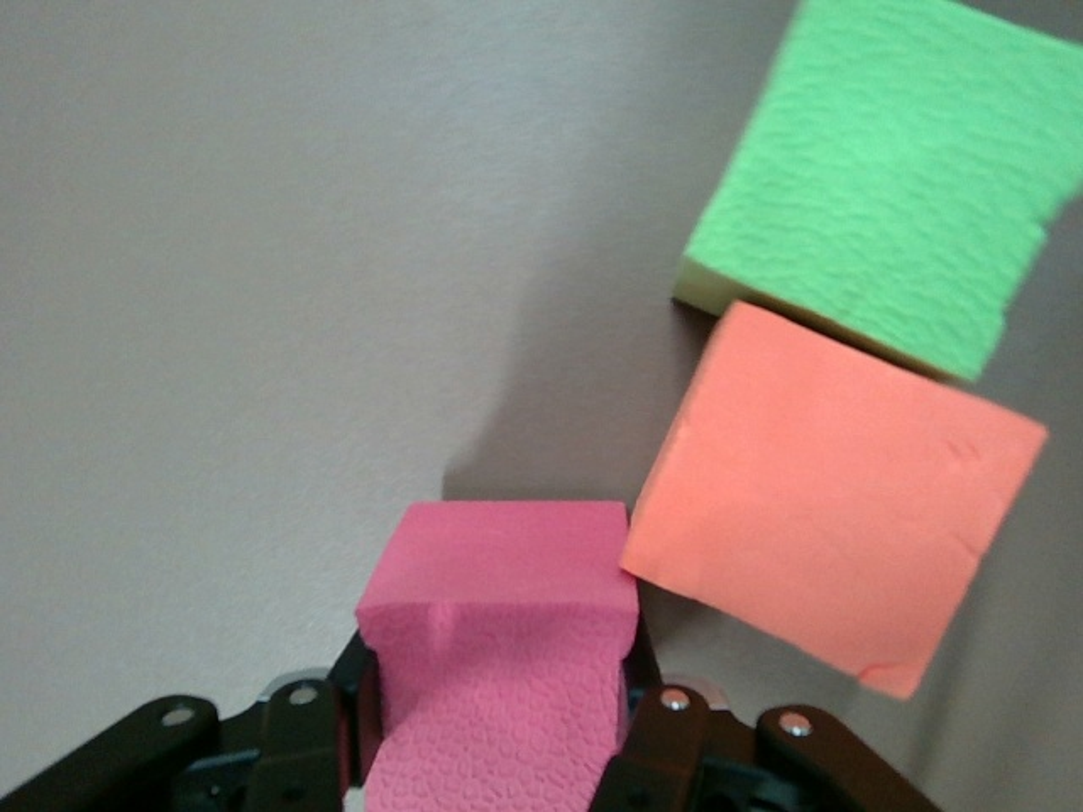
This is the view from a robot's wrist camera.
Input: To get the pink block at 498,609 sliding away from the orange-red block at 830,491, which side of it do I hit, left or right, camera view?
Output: right
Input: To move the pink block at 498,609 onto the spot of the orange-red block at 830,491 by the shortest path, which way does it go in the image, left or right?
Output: right
